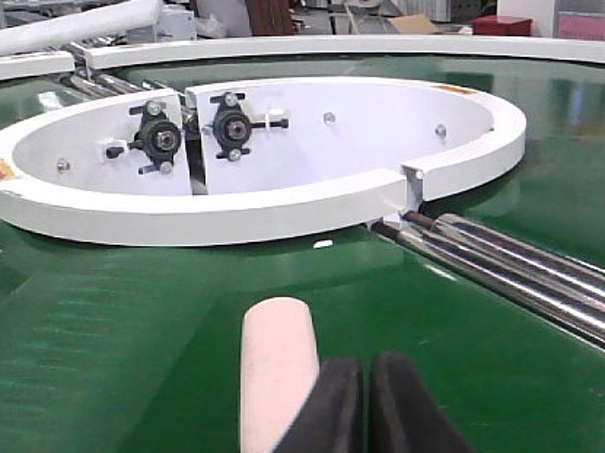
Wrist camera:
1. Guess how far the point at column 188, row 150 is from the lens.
111.6 cm
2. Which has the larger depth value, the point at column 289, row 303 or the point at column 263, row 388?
the point at column 289, row 303
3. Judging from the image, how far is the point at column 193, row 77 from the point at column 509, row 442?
120.4 cm
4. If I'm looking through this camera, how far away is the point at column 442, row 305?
51.4 cm
